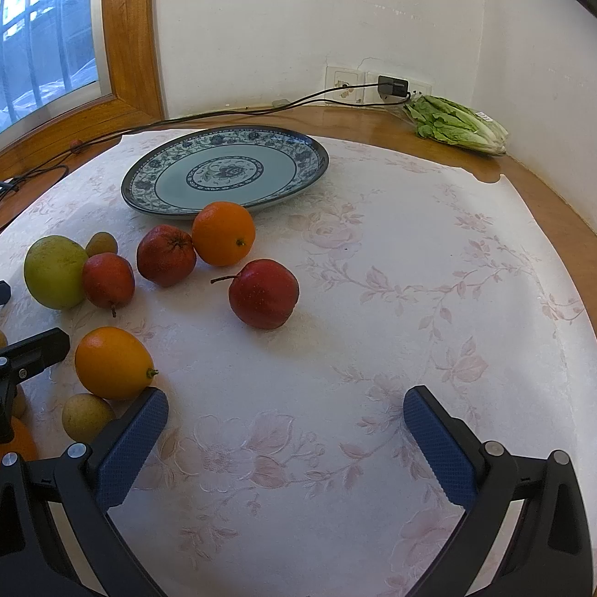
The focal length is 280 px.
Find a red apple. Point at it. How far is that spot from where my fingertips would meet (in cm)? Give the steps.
Where the fingertips would meet: at (288, 387), depth: about 12.9 cm
Red apple: at (263, 293), depth: about 11.7 cm
Forward = object depth - fingertip depth = 11.7 - 12.9 = -1.2 cm
Right of the fingertips: about -1.0 cm
Down from the fingertips: about -4.3 cm
Distance = sqrt(forward^2 + right^2 + down^2) = sqrt((-1.2)^2 + (-1.0)^2 + (-4.3)^2) = 4.6 cm
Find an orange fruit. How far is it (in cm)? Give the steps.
Position in the image: (222, 231)
Edge pixels: (191, 233), (255, 233)
Apparent span = 255 - 191 = 64 px
Physical span: about 3.4 cm
Distance from the camera = focal length * physical span / apparent span = 280 * 3.4 / 64 = 14.9 cm
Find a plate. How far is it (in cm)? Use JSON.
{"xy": [251, 166], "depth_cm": 23.2}
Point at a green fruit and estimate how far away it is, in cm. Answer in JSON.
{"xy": [54, 260], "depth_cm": 11.6}
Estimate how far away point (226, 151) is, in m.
0.26
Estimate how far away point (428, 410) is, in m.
0.08
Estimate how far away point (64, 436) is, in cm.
9.1
